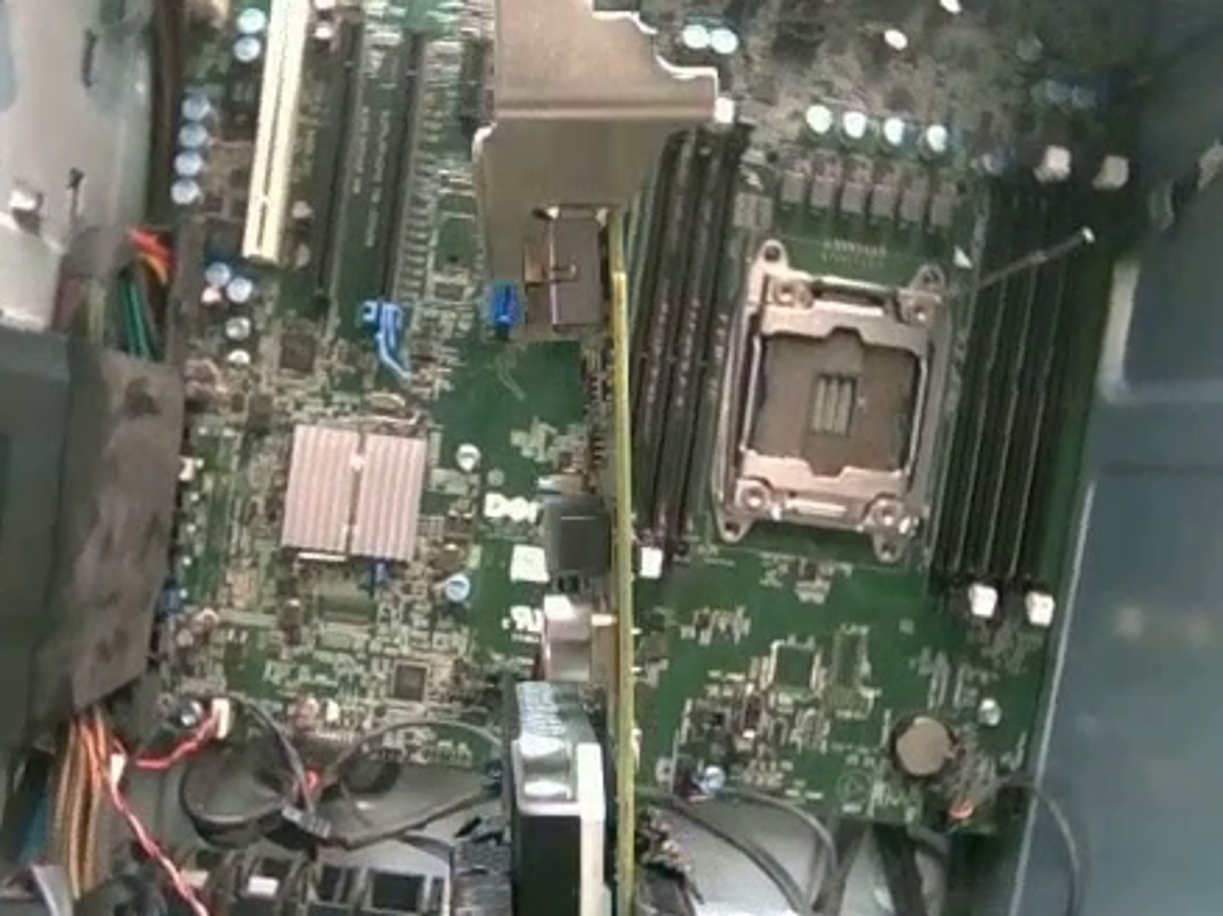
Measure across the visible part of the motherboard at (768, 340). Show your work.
True size ≈ 30.5 cm
Edge pixels: (200, 280), (1089, 374)
Size in the image = √((1089 - 200)² + (374 - 280)²) = 894 px
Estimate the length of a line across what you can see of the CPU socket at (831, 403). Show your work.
True size ≈ 8.4 cm
Edge pixels: (815, 526), (848, 280)
Size in the image = √((848 - 815)² + (526 - 280)²) = 248 px
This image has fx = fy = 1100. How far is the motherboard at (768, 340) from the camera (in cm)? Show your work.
Depth = focal length × true size / size in the image = 1100 × 30.5 / 894 = 37.5 cm
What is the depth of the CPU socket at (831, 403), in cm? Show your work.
Depth = focal length × true size / size in the image = 1100 × 8.4 / 248 = 37.3 cm
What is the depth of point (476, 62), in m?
0.364
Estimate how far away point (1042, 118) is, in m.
0.374
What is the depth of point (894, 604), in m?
0.385
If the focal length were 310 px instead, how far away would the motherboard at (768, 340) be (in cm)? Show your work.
Depth = focal length × true size / size in the image = 310 × 30.5 / 894 = 10.6 cm
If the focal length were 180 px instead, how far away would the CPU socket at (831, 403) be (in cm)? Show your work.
Depth = focal length × true size / size in the image = 180 × 8.4 / 248 = 6.1 cm
